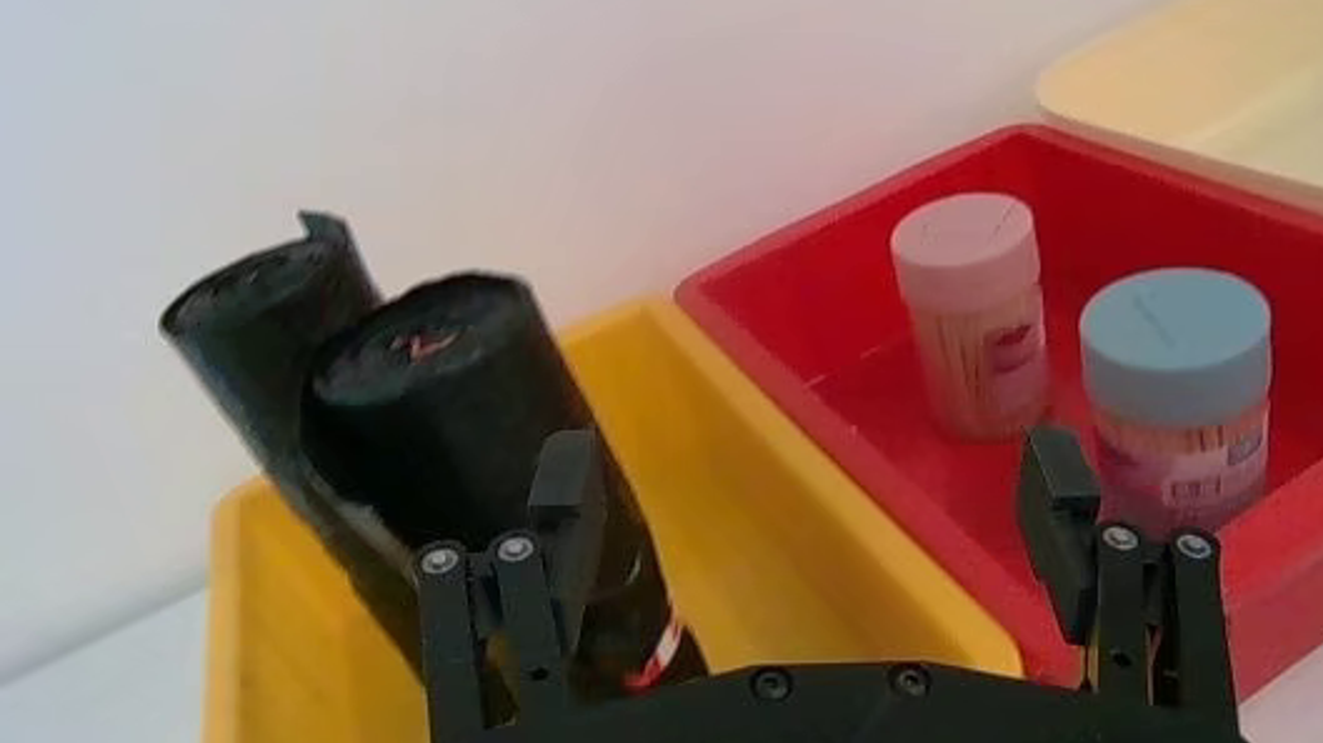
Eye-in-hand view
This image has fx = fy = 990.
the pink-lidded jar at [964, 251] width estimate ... 4.9cm
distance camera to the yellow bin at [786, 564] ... 35.6cm
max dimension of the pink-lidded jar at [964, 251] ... 9.6cm
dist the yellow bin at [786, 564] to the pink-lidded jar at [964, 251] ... 13.0cm
